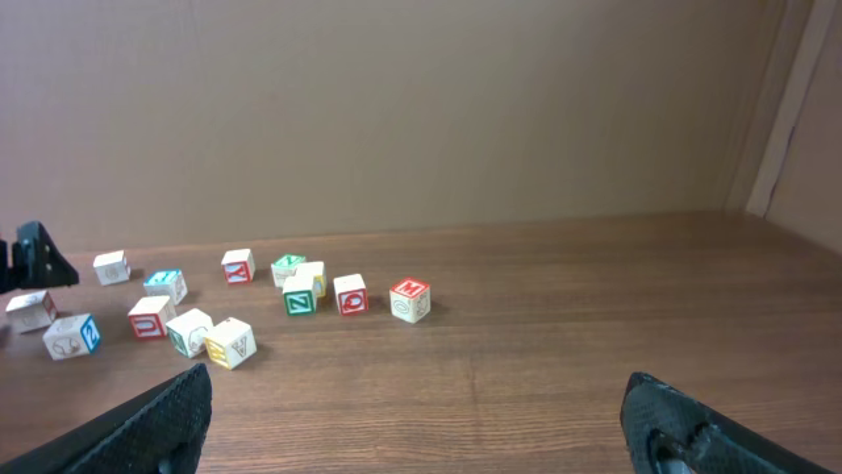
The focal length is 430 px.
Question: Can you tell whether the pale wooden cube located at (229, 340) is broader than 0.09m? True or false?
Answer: false

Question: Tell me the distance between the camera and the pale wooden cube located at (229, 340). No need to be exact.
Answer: 0.37m or so.

